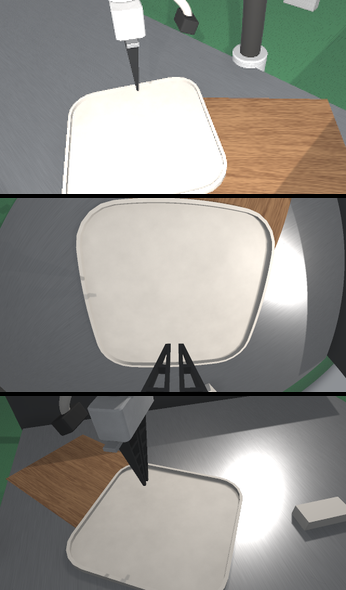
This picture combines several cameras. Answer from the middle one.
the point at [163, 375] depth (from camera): 33.5 centimetres
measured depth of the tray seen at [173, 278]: 23.0 centimetres
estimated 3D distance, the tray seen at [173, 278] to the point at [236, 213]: 14.0 centimetres
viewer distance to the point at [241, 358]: 33.7 centimetres
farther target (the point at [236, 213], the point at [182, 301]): the point at [182, 301]
